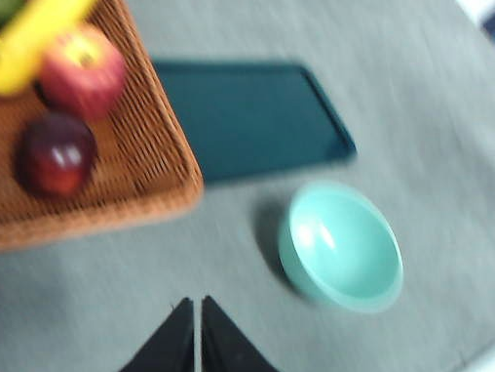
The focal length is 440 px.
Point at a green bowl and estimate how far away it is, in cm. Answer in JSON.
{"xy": [337, 242], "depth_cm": 46.4}
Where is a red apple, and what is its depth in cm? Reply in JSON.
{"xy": [84, 66], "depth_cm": 35.7}
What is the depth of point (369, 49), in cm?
70.6
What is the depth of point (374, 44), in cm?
71.9
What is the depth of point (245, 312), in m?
0.389
